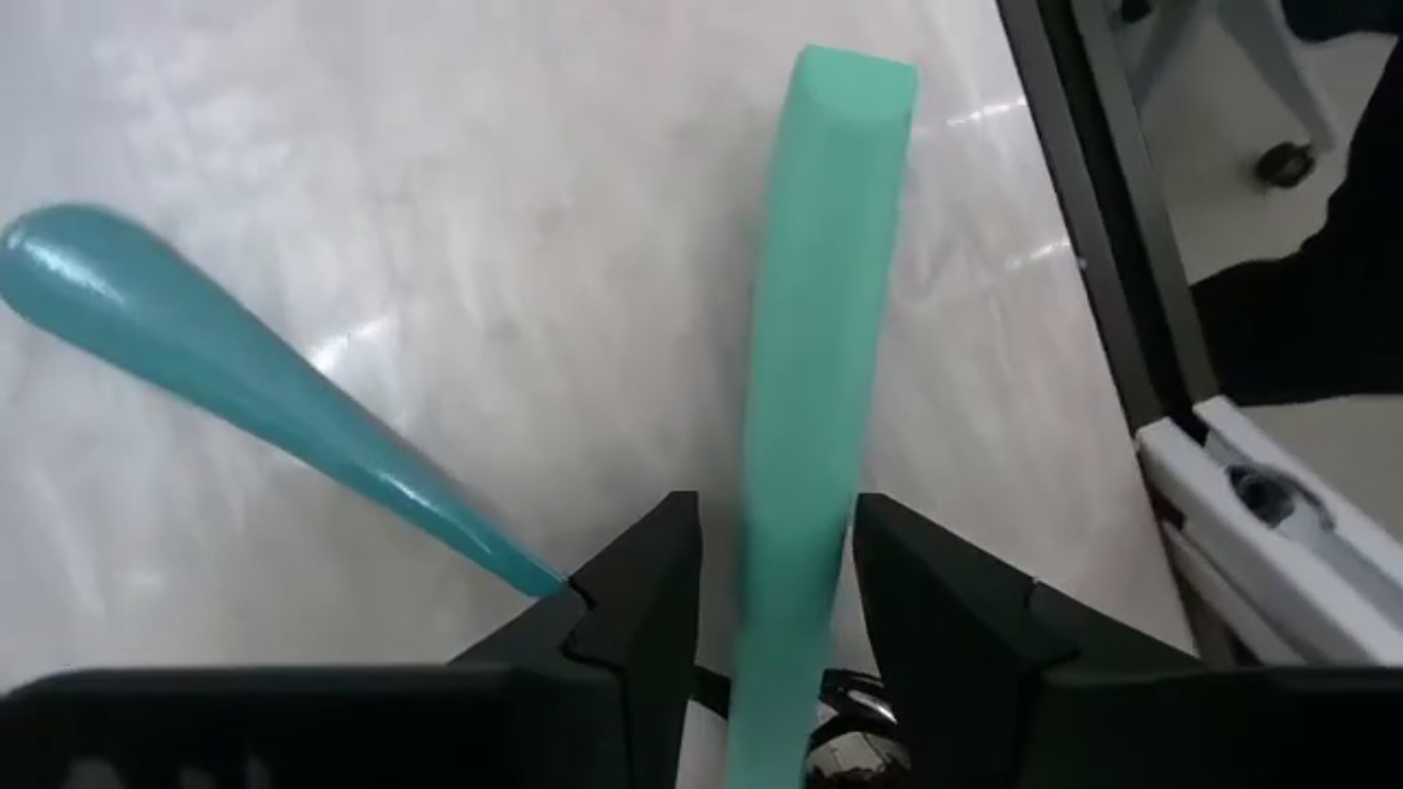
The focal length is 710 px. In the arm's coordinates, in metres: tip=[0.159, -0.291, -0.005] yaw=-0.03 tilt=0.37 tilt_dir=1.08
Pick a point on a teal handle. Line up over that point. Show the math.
Teal handle: pixel (812, 329)
Going straight down, the gripper lands at: (773, 526)
Offset right in the image ≈ 0.001 m
Offset up in the image ≈ 0.029 m
Image right, in the arm's axes = (cos(yaw), sin(yaw)) = (cos(-0.03), sin(-0.03)) = (1.000, -0.030)
Image up, in the arm's axes = (-sin(yaw), cos(yaw)) = (0.030, 1.000)
Move = offset right * image right + offset up * image up = 0.001 * (1.000, -0.030) + 0.029 * (0.030, 1.000) = (0.002, 0.029) m
Target = tip + move = (0.159, -0.291) + (0.002, 0.029) = (0.161, -0.262) m
Length of the move = sqrt(0.002^2 + 0.029^2) = 0.029 m
Lined up already (within 0.02 m)? 0.029 >= 0.02, so no
